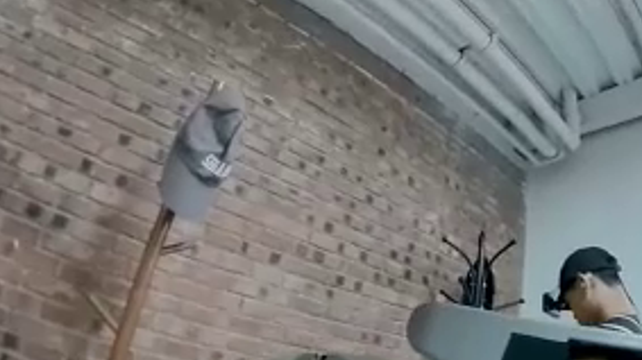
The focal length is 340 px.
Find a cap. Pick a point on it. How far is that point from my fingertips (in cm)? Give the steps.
Where the fingertips would meet: at (339, 349), depth: about 11.0 cm
Cap: at (205, 148), depth: about 60.0 cm
Forward = object depth - fingertip depth = 60.0 - 11.0 = 49.0 cm
Right of the fingertips: about -20.8 cm
Down from the fingertips: about -13.3 cm
Straight-line distance = sqrt(forward^2 + right^2 + down^2) = sqrt(49.0^2 + (-20.8)^2 + (-13.3)^2) = 54.9 cm
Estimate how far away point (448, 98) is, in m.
1.808
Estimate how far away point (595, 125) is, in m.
1.770
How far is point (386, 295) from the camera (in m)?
1.347
